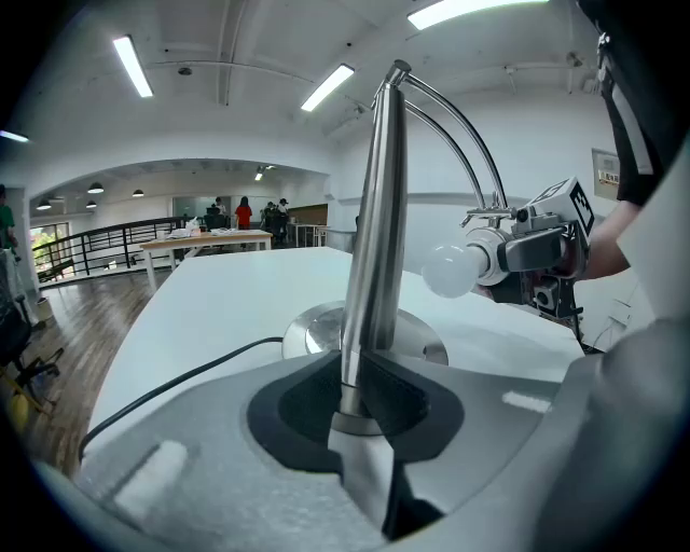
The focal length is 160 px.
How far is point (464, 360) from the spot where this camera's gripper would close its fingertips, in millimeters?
164

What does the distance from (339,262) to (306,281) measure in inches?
7.77

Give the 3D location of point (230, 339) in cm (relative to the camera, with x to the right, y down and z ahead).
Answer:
(-14.7, 8.6, 17.1)

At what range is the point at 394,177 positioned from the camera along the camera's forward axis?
0.295ft

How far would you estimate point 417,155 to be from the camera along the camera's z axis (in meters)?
2.190

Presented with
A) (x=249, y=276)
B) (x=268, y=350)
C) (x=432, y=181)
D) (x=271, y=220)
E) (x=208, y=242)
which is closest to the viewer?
(x=268, y=350)

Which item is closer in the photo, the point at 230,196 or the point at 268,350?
the point at 268,350

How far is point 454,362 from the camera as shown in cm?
16.4

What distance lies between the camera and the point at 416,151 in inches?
85.98

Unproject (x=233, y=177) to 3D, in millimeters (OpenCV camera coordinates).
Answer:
(-4080, -3409, 4679)

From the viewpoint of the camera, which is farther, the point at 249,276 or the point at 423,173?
the point at 423,173

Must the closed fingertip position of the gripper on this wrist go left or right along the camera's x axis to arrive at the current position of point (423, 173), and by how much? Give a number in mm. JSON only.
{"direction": "right", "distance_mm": 1206}

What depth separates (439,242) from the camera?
2265 millimetres

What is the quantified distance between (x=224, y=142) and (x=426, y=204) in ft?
13.125

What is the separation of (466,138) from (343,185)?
282.3 centimetres

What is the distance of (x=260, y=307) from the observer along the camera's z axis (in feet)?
0.811

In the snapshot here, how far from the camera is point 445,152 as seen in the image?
6.036ft

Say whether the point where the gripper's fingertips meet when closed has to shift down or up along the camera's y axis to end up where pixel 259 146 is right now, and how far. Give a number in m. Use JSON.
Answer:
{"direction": "up", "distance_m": 2.717}

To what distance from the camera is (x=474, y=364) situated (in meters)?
0.157

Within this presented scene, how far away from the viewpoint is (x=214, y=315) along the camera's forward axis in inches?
8.10

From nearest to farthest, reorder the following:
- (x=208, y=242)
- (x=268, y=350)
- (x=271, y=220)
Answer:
(x=268, y=350), (x=208, y=242), (x=271, y=220)

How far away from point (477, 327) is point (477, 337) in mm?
34

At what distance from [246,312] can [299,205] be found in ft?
19.607

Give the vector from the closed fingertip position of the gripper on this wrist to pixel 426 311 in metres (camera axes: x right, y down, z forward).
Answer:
(0.140, 0.020, 0.169)

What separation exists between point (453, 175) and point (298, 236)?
448.8 centimetres

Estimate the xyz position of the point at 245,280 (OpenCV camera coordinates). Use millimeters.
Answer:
(-232, 22, 338)

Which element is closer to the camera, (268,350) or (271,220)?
(268,350)
